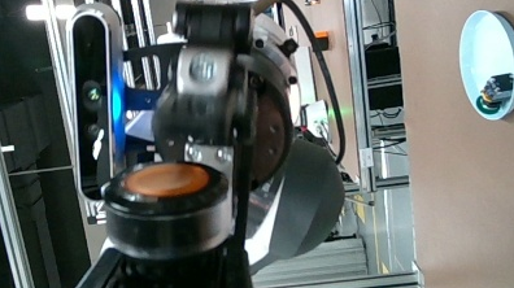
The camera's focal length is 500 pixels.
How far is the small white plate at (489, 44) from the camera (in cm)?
84.3
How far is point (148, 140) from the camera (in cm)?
29.8
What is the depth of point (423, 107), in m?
1.236
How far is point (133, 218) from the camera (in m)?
0.127
